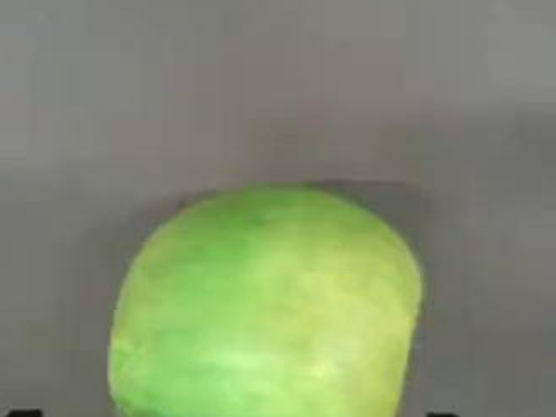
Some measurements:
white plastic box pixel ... Not in view
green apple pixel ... (266,351)
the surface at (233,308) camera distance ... 137 mm
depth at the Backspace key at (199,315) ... No Backspace key in view
